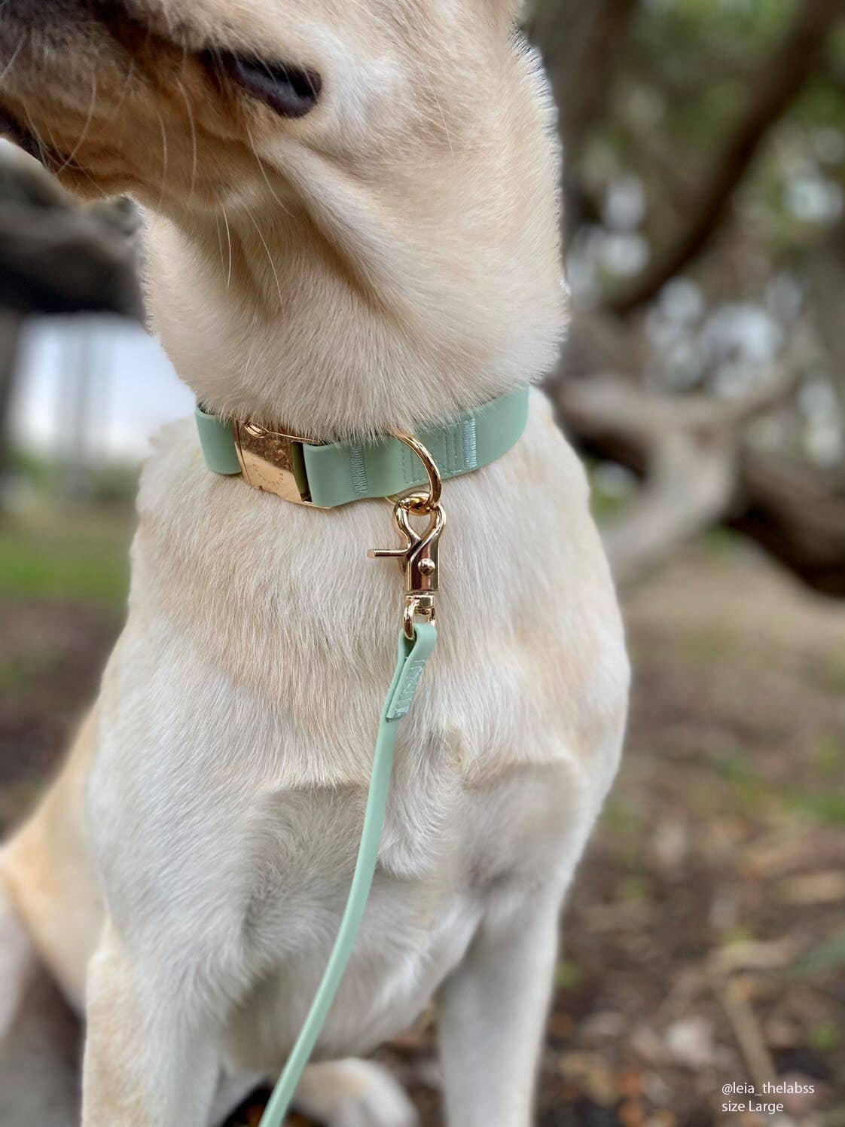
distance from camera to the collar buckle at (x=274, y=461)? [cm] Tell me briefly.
In this image, the depth of the collar buckle at (x=274, y=461) is roughly 64 centimeters.
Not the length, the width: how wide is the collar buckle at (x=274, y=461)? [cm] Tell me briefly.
A gripper closing on the collar buckle at (x=274, y=461) needs an opening of about 3 centimeters.
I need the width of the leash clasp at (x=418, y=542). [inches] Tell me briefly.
The real-world width of the leash clasp at (x=418, y=542) is close to 1 inch.
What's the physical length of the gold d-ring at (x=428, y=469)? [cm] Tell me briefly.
The estimate for the length of the gold d-ring at (x=428, y=469) is 3 centimeters.
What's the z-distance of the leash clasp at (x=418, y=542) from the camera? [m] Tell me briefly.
The camera sees the leash clasp at (x=418, y=542) at a depth of 0.60 meters.
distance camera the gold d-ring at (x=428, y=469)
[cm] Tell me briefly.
The gold d-ring at (x=428, y=469) lies at roughly 62 centimeters from the camera.
